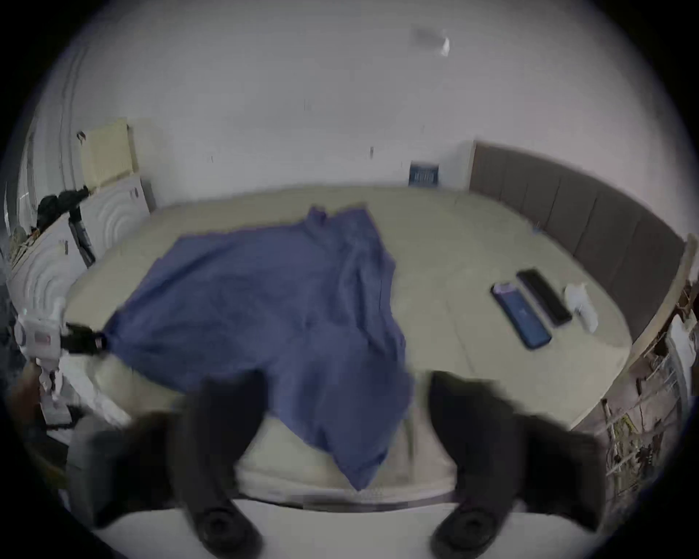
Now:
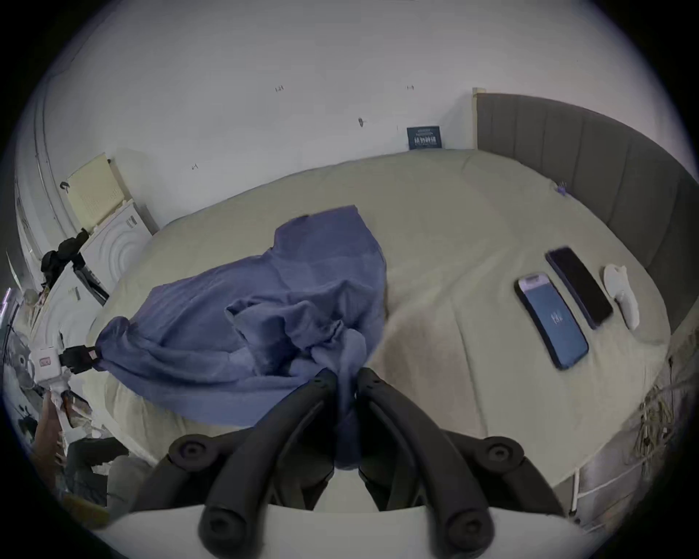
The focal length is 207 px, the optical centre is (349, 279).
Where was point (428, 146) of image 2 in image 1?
[426, 182]
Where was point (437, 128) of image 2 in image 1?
[437, 166]
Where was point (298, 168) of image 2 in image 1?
[306, 180]
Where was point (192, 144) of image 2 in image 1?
[212, 134]
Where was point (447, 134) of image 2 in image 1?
[444, 173]
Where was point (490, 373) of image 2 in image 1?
[475, 343]
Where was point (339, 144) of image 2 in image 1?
[347, 166]
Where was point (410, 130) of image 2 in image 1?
[412, 164]
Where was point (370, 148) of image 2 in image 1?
[374, 175]
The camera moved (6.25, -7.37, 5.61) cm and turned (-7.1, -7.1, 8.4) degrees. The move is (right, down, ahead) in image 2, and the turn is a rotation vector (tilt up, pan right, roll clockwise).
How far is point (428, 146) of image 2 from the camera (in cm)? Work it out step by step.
In image 1: (426, 182)
Lens distortion: too large to triangulate
Depth ≈ 87.8 cm
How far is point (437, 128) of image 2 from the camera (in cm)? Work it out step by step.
In image 1: (437, 166)
Lens distortion: too large to triangulate
Depth ≈ 80.7 cm
